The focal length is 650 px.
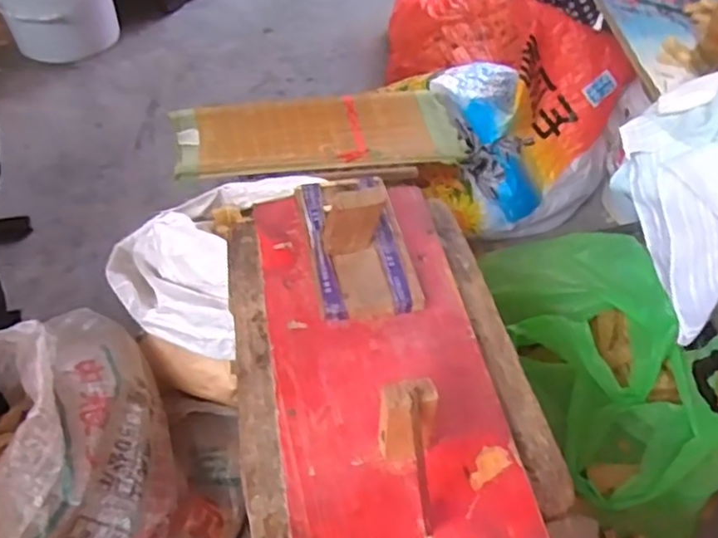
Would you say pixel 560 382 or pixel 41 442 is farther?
pixel 560 382

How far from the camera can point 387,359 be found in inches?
20.66

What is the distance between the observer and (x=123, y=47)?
1.59 metres

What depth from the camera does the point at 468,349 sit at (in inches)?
20.83

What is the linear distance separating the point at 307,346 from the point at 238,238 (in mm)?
153

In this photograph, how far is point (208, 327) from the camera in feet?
2.58

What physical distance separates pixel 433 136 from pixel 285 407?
674mm

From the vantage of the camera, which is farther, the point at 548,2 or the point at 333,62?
the point at 333,62

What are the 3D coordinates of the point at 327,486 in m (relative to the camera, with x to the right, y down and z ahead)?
(-0.022, 0.151, 0.450)

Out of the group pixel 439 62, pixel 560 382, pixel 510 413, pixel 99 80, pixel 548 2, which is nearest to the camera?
pixel 510 413

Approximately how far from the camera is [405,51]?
147.2cm

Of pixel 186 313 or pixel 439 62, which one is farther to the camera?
pixel 439 62

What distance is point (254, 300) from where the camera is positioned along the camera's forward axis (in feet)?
1.88

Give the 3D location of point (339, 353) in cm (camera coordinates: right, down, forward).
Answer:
(-1.6, 6.8, 52.5)

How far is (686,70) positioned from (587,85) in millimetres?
428

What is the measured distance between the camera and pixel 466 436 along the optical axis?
48.1cm

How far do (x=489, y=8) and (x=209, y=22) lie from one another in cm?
81.0

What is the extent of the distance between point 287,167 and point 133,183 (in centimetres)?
44.2

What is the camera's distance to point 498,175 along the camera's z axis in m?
1.15

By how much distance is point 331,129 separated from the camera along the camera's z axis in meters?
1.05

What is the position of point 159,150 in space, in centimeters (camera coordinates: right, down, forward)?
(-40.9, -24.3, 134.3)

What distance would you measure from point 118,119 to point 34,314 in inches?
22.44

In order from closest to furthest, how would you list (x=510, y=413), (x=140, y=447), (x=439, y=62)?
(x=510, y=413) → (x=140, y=447) → (x=439, y=62)
